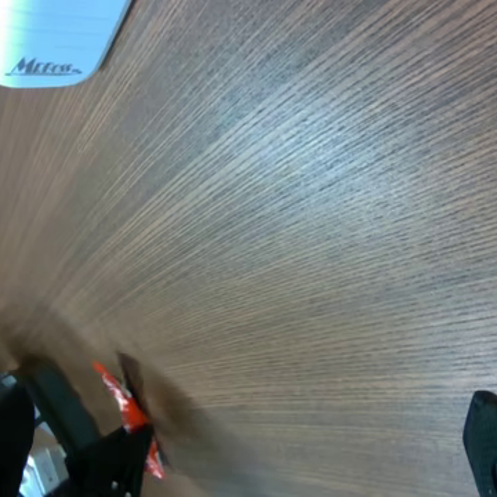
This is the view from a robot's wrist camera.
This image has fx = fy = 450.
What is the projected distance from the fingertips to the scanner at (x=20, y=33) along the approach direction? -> About 14.4 cm
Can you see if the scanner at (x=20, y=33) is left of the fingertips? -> Yep
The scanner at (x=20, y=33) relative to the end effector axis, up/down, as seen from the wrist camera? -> 7.5 cm up
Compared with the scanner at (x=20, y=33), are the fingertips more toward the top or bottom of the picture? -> Bottom
